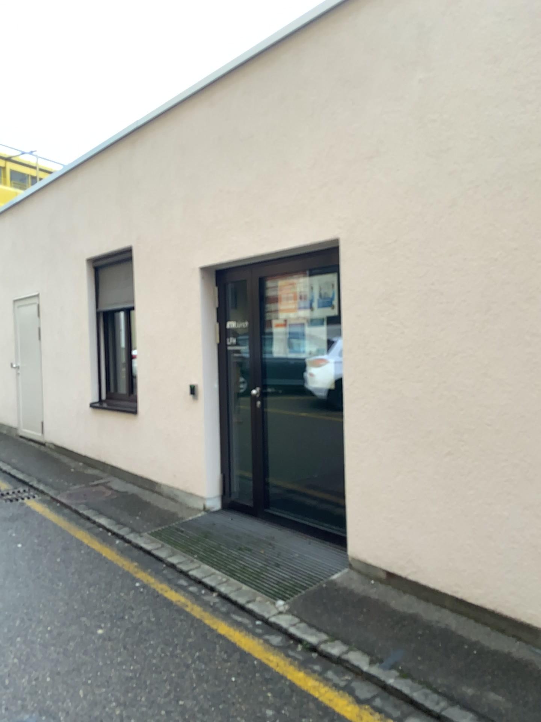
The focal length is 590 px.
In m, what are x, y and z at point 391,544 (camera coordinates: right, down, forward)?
(0.75, 1.17, 3.63)

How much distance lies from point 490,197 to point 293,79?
1.86 metres

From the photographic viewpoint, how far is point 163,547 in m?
4.50

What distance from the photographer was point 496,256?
3045mm

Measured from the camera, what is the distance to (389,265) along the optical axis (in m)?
3.59

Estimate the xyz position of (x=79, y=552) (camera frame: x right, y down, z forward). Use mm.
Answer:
(-1421, 1488, 4414)

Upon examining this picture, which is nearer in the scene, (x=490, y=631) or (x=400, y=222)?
(x=490, y=631)

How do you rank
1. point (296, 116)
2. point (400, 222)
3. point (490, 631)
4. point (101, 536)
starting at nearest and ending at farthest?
point (490, 631) < point (400, 222) < point (296, 116) < point (101, 536)

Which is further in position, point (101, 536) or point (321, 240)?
point (101, 536)

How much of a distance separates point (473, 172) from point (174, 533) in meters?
3.48

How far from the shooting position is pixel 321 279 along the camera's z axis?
14.2 ft

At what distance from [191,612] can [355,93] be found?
333 cm

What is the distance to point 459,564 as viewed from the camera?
327cm

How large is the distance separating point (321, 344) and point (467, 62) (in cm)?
202

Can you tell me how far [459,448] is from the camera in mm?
3240

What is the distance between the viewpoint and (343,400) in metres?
3.90

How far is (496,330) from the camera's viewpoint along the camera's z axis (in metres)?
3.05

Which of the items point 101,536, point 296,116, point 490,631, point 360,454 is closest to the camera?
point 490,631

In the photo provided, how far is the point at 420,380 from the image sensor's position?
3.44 m

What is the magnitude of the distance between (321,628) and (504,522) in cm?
115

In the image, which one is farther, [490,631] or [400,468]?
[400,468]

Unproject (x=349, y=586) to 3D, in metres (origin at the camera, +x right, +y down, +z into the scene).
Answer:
(0.50, 1.45, 3.69)

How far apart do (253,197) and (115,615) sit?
304 centimetres
